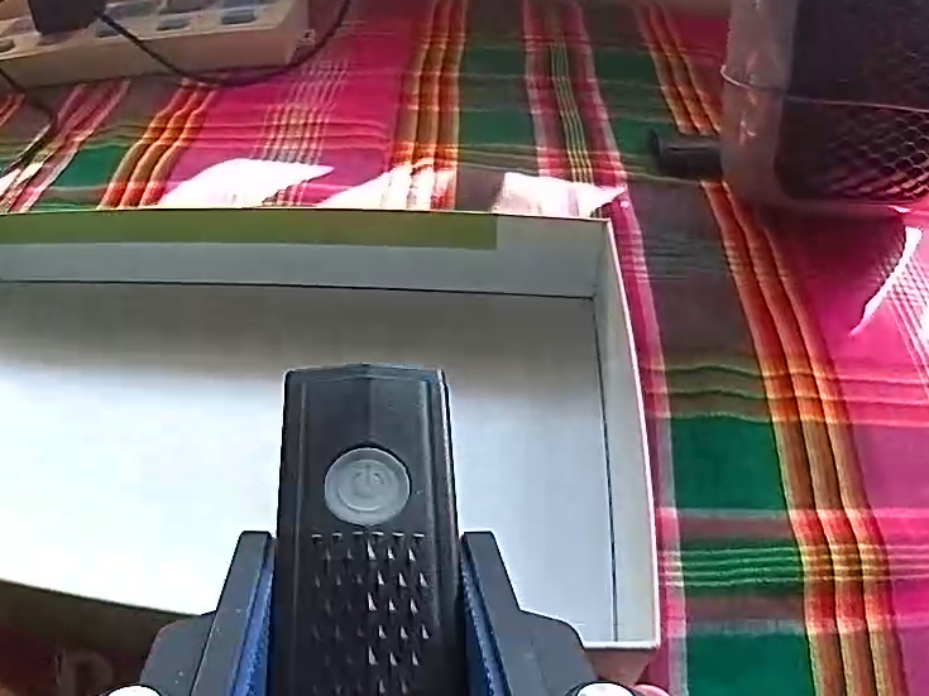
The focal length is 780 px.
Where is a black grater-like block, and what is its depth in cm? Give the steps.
Position in the image: (365, 571)
Edge pixels: (274, 570), (458, 570)
Span in the image = 458 − 274 = 184 px
Actual span ≈ 2.6 cm
Depth = focal length × actual span / span in the image = 780 × 2.6 / 184 = 11.0 cm
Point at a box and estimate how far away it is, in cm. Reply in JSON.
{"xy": [49, 446], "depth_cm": 24.1}
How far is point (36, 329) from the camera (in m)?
0.281
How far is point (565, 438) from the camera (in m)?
0.228
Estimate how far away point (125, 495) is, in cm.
22.6
